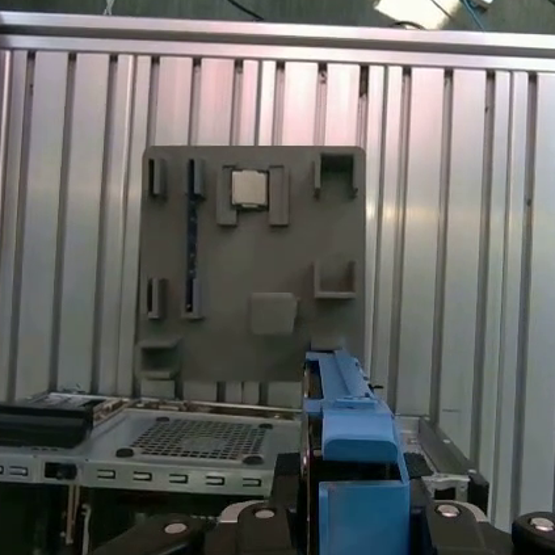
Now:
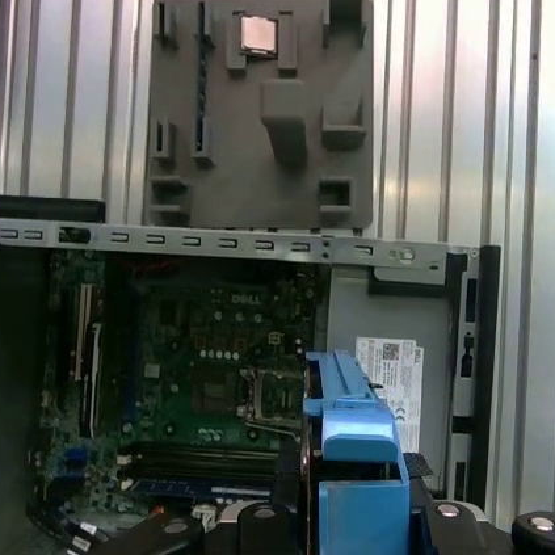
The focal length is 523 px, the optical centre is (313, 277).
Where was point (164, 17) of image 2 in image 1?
[154, 174]
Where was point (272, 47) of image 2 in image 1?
[263, 201]
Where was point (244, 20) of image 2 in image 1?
[234, 174]
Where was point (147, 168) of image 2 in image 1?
[137, 325]
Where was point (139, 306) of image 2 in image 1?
hidden
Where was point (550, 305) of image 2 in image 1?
[544, 456]
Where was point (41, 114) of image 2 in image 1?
[30, 265]
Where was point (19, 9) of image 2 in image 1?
[8, 158]
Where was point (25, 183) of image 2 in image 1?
[15, 334]
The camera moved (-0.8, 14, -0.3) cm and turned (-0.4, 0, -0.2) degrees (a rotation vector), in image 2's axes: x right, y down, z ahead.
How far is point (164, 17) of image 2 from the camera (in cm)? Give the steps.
Match in image 1: (154, 174)
Lens distortion: small
With the camera's turn undone = (154, 174) rotated by (0.4, 0, 0.2) degrees = (154, 170)
Shift in y = 170 - 17 = 153 px
Pixels from centre = 170 - 277 = -107 px
Depth = (focal length * move down - pixels from centre * move ahead) / shift = (523 * 14 - (-107) * (-0.3)) / 153 = (7322 - 32.1) / 153 = 7289.9 / 153 = 47.6 cm
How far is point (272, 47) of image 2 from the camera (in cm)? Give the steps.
Match in image 1: (263, 201)
Lens distortion: small
With the camera's turn undone = (263, 201) rotated by (0.4, 0, 0.2) degrees = (263, 197)
Shift in y = 197 - 47 = 150 px
Pixels from centre = 197 - 277 = -80 px
Depth = (focal length * move down - pixels from centre * move ahead) / shift = (523 * 14 - (-80) * (-0.3)) / 150 = (7322 - 24) / 150 = 7298 / 150 = 48.7 cm
